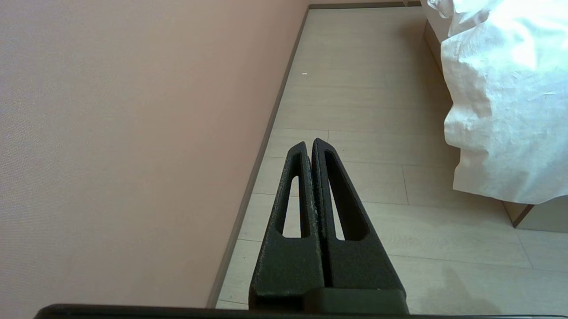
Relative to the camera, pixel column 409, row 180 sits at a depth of 109 centimeters.
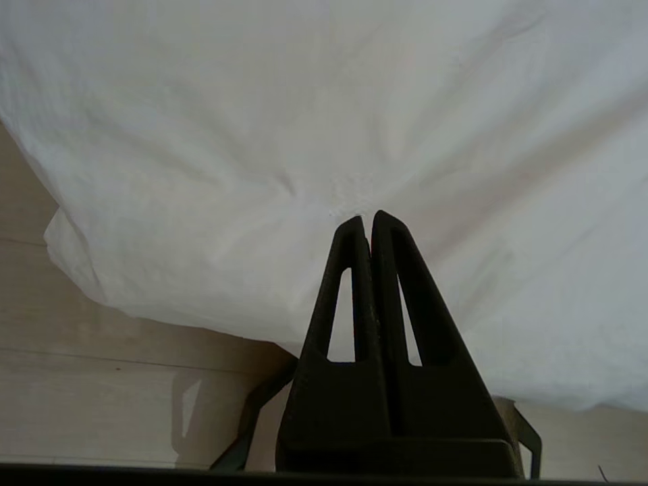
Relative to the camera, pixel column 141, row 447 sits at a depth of 88 centimeters.
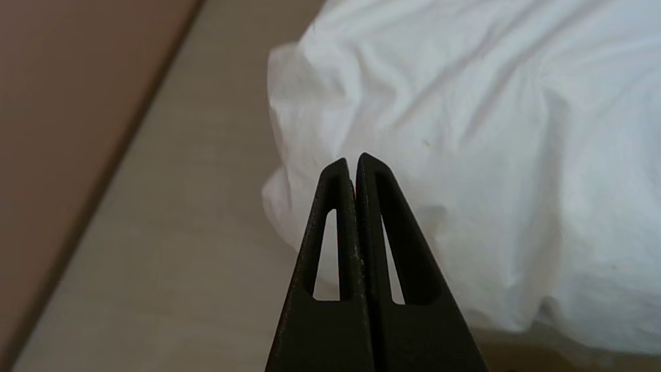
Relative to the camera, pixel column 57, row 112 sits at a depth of 91 centimeters.
